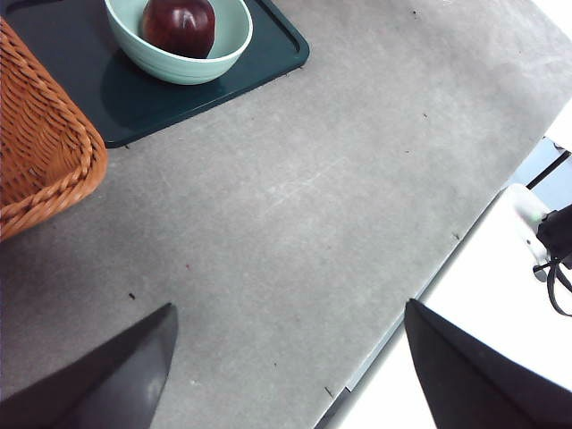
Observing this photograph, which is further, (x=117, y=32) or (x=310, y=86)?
(x=310, y=86)

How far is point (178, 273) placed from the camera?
29.9 cm

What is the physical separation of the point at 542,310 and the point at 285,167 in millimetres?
305

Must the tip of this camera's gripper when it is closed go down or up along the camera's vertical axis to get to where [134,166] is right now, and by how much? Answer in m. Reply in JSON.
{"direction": "up", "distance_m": 0.068}

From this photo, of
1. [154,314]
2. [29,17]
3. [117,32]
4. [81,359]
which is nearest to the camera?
[81,359]

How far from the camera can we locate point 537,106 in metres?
0.61

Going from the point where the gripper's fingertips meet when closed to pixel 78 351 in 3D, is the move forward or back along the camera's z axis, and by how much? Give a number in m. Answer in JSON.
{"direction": "forward", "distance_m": 0.131}

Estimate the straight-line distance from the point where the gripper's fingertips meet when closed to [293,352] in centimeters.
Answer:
19.8

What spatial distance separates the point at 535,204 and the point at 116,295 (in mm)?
474

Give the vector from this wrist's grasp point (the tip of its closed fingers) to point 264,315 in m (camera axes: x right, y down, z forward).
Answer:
(-0.023, 0.048, 0.187)

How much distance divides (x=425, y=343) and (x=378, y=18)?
541mm

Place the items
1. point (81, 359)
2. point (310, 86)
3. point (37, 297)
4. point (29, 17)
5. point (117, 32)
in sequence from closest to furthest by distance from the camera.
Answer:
point (81, 359), point (37, 297), point (117, 32), point (29, 17), point (310, 86)

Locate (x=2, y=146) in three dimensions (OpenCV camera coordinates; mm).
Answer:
(-201, -48, 282)

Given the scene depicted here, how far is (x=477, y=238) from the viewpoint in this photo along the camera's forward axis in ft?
1.42

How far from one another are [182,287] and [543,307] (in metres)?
0.37

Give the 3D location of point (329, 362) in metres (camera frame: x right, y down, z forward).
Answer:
(0.028, 0.114, 0.314)

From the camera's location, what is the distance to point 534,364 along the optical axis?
0.39 meters

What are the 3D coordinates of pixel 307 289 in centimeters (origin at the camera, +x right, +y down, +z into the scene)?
(1.2, 6.1, 33.4)

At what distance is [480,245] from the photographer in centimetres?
43.0

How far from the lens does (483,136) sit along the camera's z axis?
52.6 cm

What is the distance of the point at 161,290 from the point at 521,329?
34.2 centimetres

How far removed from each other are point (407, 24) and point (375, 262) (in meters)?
0.38

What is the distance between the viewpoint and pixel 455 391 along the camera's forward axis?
0.299 ft

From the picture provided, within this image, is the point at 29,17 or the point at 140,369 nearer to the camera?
the point at 140,369

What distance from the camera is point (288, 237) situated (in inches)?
13.70

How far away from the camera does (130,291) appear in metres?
0.28

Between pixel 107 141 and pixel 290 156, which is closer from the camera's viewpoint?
pixel 107 141
